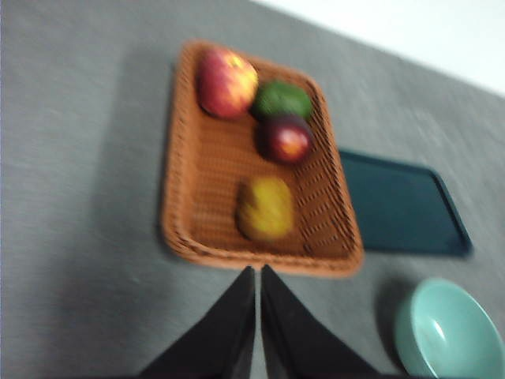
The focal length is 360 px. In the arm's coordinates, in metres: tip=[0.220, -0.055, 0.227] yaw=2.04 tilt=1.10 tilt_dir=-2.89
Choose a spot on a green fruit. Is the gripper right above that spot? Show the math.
Green fruit: at (282, 99)
Spot straight below the gripper: below the image
Gap right in the image: about 0.086 m
Gap up in the image: about 0.314 m
Image right, in the arm's axes = (cos(yaw), sin(yaw)) = (cos(2.04), sin(2.04)) = (-0.452, 0.892)
Image up, in the arm's axes = (-sin(yaw), cos(yaw)) = (-0.892, -0.452)
Move = gap right * image right + gap up * image up = 0.086 * (-0.452, 0.892) + 0.314 * (-0.892, -0.452) = (-0.319, -0.065) m
New position = tip + move = (0.220, -0.055) + (-0.319, -0.065) = (-0.099, -0.120) m
Distance to move = sqrt((-0.319)^2 + (-0.065)^2) = 0.326 m
Lined up (within 0.02 m)? 0.326 >= 0.02, so no
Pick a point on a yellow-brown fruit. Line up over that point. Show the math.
Yellow-brown fruit: at (266, 207)
Spot straight below the gripper: below the image
Gap right in the image: about 0.067 m
Gap up in the image: about 0.151 m
Image right, in the arm's axes = (cos(yaw), sin(yaw)) = (cos(2.04), sin(2.04)) = (-0.452, 0.892)
Image up, in the arm's axes = (-sin(yaw), cos(yaw)) = (-0.892, -0.452)
Move = gap right * image right + gap up * image up = 0.067 * (-0.452, 0.892) + 0.151 * (-0.892, -0.452) = (-0.165, -0.008) m
New position = tip + move = (0.220, -0.055) + (-0.165, -0.008) = (0.055, -0.063) m
Distance to move = sqrt((-0.165)^2 + (-0.008)^2) = 0.165 m
Lined up before the move (within 0.02 m)? 0.165 >= 0.02, so no
